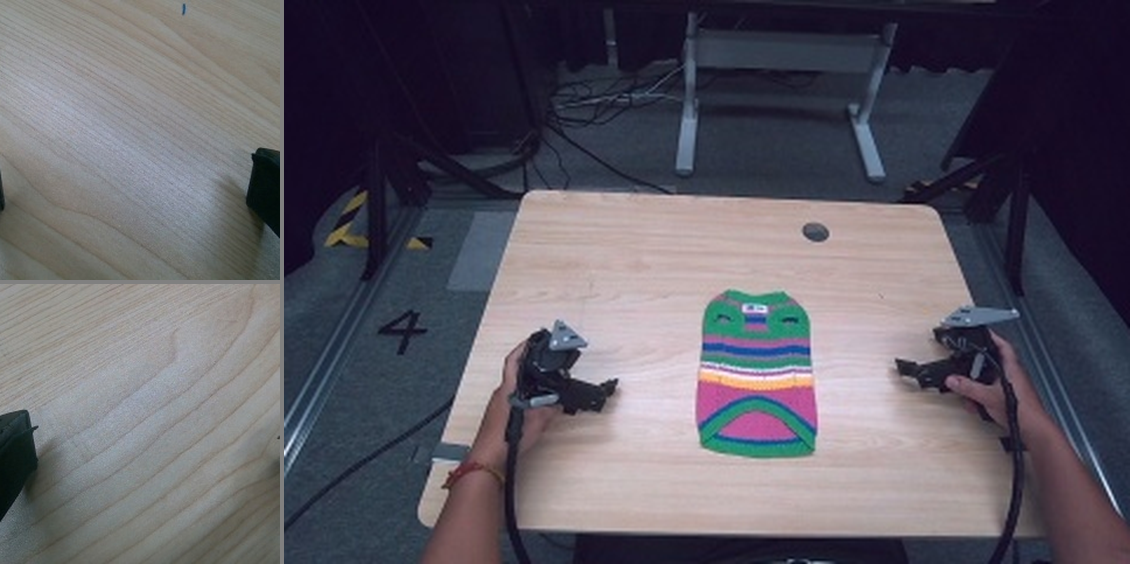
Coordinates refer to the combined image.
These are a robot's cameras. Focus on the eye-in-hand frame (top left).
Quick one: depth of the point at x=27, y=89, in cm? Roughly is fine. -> From the viewpoint of this photo, the point at x=27, y=89 is 12 centimeters away.
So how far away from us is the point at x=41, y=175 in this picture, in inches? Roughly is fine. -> Looking through the camera, the point at x=41, y=175 is about 4 inches away.
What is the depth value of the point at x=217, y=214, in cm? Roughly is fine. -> The depth of the point at x=217, y=214 is 10 centimeters.
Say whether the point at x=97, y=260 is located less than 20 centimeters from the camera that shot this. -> Yep.
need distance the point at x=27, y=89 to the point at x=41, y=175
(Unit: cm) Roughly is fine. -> Measured in 3D, the distance from the point at x=27, y=89 to the point at x=41, y=175 is 4 centimeters.
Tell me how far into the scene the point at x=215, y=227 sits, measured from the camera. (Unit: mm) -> The point at x=215, y=227 is at a depth of 101 millimeters.
